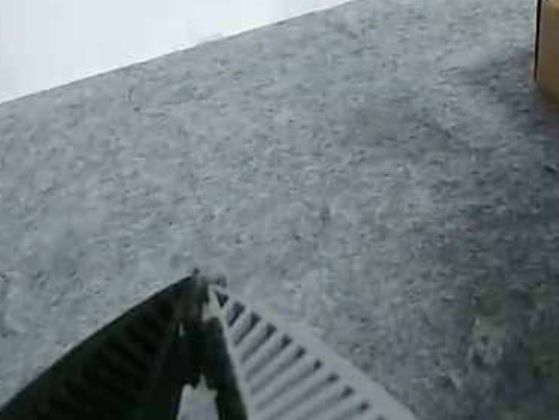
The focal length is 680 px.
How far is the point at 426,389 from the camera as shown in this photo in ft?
0.747

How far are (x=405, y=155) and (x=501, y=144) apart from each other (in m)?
0.042

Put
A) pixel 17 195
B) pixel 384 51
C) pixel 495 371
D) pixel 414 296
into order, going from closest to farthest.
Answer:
pixel 495 371, pixel 414 296, pixel 17 195, pixel 384 51

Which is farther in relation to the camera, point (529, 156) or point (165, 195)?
point (165, 195)

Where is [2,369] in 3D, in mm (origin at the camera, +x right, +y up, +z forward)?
(-110, -64, 267)

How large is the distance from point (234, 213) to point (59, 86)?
204mm

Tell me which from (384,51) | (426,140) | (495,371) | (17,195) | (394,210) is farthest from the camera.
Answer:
(384,51)

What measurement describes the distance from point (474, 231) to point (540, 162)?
0.051 metres

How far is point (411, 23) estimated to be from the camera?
416 millimetres

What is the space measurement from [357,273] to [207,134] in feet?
0.451

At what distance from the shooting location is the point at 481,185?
0.974 ft

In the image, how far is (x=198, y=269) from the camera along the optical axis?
0.289 m

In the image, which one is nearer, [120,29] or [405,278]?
[405,278]

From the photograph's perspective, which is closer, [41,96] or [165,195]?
[165,195]

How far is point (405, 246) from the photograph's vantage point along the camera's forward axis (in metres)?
0.278

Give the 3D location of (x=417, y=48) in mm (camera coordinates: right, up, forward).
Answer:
(80, 93, 394)

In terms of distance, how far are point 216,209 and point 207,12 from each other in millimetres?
180

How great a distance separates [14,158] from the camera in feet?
1.272

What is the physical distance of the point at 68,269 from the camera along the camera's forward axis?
305mm

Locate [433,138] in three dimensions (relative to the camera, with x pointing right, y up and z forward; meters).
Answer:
(0.074, 0.034, 0.327)

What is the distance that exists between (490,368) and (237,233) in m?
0.122

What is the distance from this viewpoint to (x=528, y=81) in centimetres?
34.8

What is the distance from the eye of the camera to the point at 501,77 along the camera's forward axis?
0.356 meters
